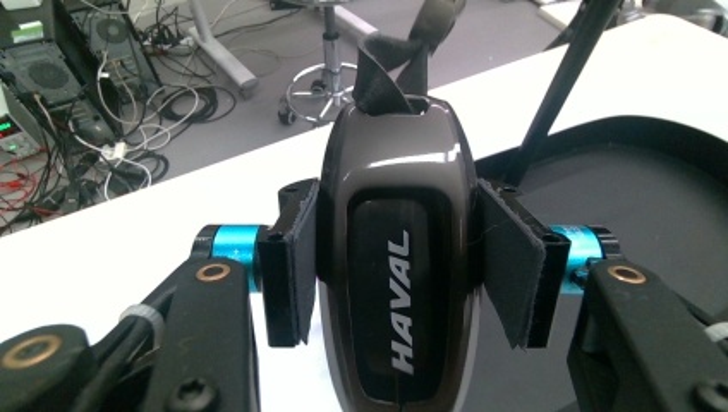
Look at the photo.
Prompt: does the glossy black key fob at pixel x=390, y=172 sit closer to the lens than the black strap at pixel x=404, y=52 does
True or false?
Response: true

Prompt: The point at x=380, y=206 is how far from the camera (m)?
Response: Its depth is about 0.093 m.

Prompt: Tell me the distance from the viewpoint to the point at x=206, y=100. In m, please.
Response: It's roughly 1.356 m from the lens.

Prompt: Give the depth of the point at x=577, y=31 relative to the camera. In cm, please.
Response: It's about 18.6 cm away.

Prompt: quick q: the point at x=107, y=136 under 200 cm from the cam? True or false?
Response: true

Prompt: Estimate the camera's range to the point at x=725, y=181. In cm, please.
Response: Around 27.1 cm.

